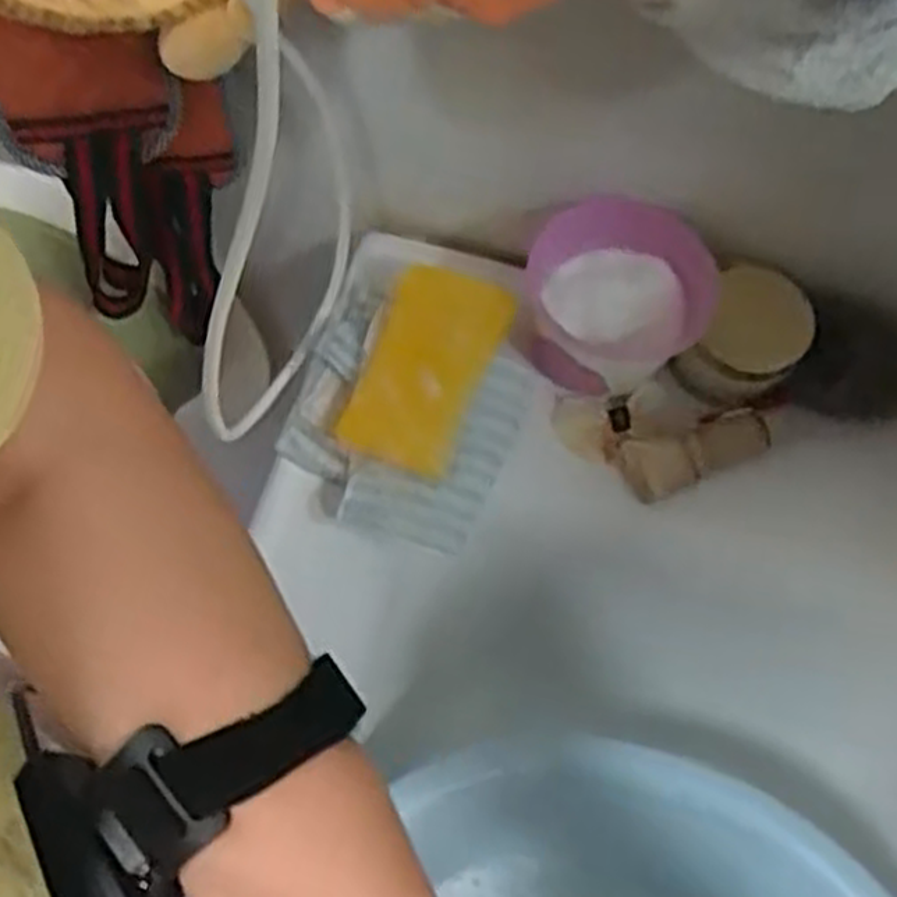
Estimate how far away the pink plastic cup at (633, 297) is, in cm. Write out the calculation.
Opposite edges: (621, 196), (621, 395)
True size ≈ 10.2 cm
Size in the image = 395 - 196 = 199 px
Focal length ≈ 1050 px
Depth = focal length × true size / size in the image = 1050 × 10.2 / 199 = 53.8 cm
